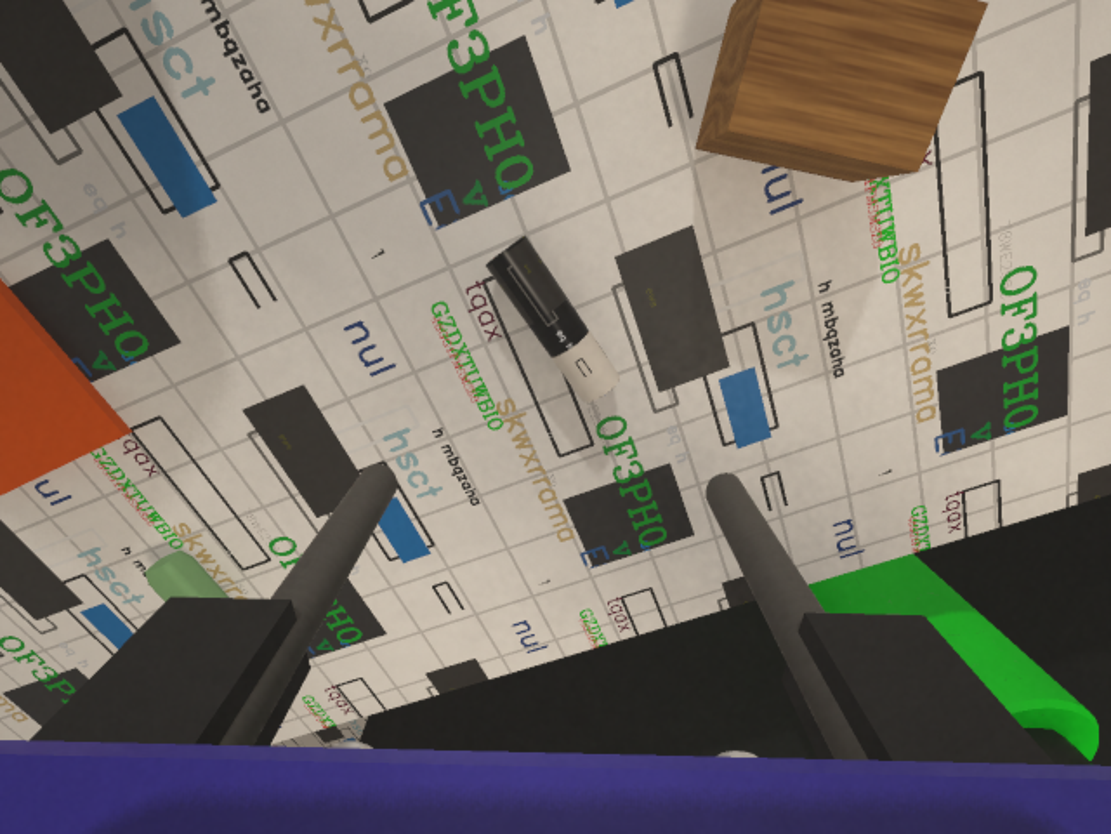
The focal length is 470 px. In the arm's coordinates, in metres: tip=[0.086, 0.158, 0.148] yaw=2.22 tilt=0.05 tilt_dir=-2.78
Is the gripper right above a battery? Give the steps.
Battery: pixel (552, 320)
Spot straight below the gripper: (551, 378)
Gap right in the image ~ 0.000 m
Gap up in the image ~ 0.028 m
Image right, in the arm's axes = (cos(yaw), sin(yaw)) = (cos(2.22), sin(2.22)) = (-0.605, 0.797)
Image up, in the arm's axes = (-sin(yaw), cos(yaw)) = (-0.797, -0.605)
Move = gap right * image right + gap up * image up = 0.000 * (-0.605, 0.797) + 0.028 * (-0.797, -0.605) = (-0.022, -0.017) m
New position = tip + move = (0.086, 0.158) + (-0.022, -0.017) = (0.064, 0.141) m
Length of the move = sqrt((-0.022)**2 + (-0.017)**2) = 0.028 m
Lined up (within 0.02 m)? 0.028 >= 0.02, so no
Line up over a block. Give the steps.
Block: pixel (835, 82)
Spot straight below the gripper: (551, 378)
Gap right in the image ~ 0.078 m
Gap up in the image ~ 0.099 m
Image right, in the arm's axes = (cos(yaw), sin(yaw)) = (cos(2.22), sin(2.22)) = (-0.605, 0.797)
Image up, in the arm's axes = (-sin(yaw), cos(yaw)) = (-0.797, -0.605)
Move = gap right * image right + gap up * image up = 0.078 * (-0.605, 0.797) + 0.099 * (-0.797, -0.605) = (-0.126, 0.002) m
New position = tip + move = (0.086, 0.158) + (-0.126, 0.002) = (-0.040, 0.160) m
Length of the move = sqrt((-0.126)**2 + 0.002**2) = 0.126 m
Lined up before moving (within 0.02 m)? 0.126 >= 0.02, so no
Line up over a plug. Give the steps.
Plug: pixel (181, 577)
Spot straight below the gripper: (551, 378)
Gap right in the image ~ -0.171 m
Gap up in the image ~ -0.098 m
Image right, in the arm's axes = (cos(yaw), sin(yaw)) = (cos(2.22), sin(2.22)) = (-0.605, 0.797)
Image up, in the arm's axes = (-sin(yaw), cos(yaw)) = (-0.797, -0.605)
Move = gap right * image right + gap up * image up = -0.171 * (-0.605, 0.797) + (-0.098) * (-0.797, -0.605) = (0.182, -0.077) m
New position = tip + move = (0.086, 0.158) + (0.182, -0.077) = (0.268, 0.081) m
Length of the move = sqrt(0.182**2 + (-0.077)**2) = 0.198 m
Lined up before moving (within 0.02 m)? 0.198 >= 0.02, so no
